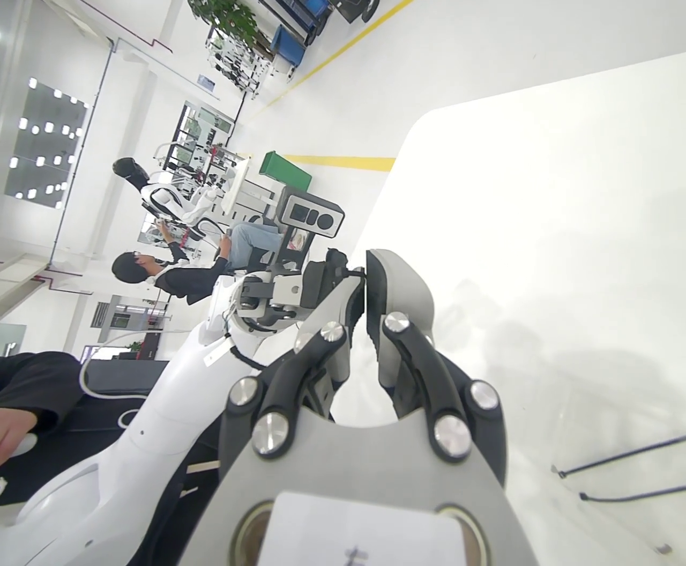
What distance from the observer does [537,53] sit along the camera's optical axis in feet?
3.489

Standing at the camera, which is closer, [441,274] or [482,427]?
[482,427]

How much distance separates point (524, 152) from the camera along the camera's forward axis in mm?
310

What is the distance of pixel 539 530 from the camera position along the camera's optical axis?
20.3cm

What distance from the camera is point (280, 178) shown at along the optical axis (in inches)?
94.38

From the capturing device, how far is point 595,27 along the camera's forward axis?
0.919 m

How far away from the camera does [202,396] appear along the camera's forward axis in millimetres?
275

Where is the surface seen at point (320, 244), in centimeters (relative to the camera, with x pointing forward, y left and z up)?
(204.7, 37.0, 17.5)

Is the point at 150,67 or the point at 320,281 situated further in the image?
the point at 150,67

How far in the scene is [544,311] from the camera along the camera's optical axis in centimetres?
24.5

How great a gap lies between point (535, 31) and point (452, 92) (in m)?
0.401

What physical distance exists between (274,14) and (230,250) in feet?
14.204

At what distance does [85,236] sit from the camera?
14.984 feet

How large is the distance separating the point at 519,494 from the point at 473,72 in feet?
5.676

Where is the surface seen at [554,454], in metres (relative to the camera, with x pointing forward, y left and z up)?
(0.210, -0.168, -0.167)

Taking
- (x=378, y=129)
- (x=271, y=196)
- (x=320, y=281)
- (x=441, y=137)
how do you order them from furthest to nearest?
(x=271, y=196)
(x=378, y=129)
(x=441, y=137)
(x=320, y=281)

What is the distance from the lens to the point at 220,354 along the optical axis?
0.883 feet

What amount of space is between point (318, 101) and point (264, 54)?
7.776ft

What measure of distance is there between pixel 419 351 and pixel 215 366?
0.925 ft

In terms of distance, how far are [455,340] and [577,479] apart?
14.8 cm

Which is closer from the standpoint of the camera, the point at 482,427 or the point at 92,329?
the point at 482,427

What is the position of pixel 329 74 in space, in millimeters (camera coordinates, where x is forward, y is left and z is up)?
(3013, 433, 2405)

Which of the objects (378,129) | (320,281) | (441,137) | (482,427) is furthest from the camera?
(378,129)
